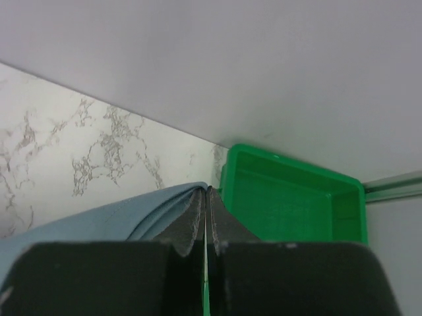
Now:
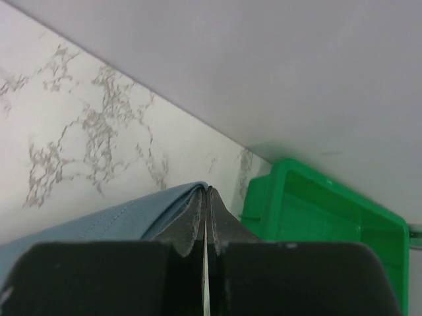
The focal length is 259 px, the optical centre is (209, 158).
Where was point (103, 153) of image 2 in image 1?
[115, 160]
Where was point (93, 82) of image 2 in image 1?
[104, 117]
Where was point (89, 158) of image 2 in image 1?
[107, 163]
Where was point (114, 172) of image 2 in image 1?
[123, 170]
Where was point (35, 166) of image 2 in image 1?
[76, 171]
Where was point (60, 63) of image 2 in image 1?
[83, 109]
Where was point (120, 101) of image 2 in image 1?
[122, 125]
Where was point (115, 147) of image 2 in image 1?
[122, 155]
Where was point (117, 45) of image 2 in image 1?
[114, 92]
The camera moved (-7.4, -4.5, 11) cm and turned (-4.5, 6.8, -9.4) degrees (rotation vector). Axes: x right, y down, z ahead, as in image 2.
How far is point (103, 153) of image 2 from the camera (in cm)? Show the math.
Same point in image 1: (115, 160)
Lens distortion: small
Without the rotation = (115, 160) rotated by (4.5, -6.8, 9.4) degrees = (81, 120)
Disparity in y = 120 - 153 = -33 px
Pixels from centre = 120 - 158 = -38 px
Depth = (focal length × move down - pixels from centre × move ahead) / disparity = (259 × (-4.5) - (-38) × 11) / (-33) = (-1165.5 - (-418)) / (-33) = -747.5 / (-33) = 22.7 cm
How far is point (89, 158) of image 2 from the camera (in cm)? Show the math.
Same point in image 1: (107, 163)
Lens distortion: small
Without the rotation = (107, 163) rotated by (4.5, -6.8, 9.4) degrees = (71, 122)
Disparity in y = 122 - 158 = -36 px
Pixels from centre = 122 - 158 = -36 px
Depth = (focal length × move down - pixels from centre × move ahead) / disparity = (259 × (-4.5) - (-36) × 11) / (-36) = (-1165.5 - (-396)) / (-36) = -769.5 / (-36) = 21.4 cm
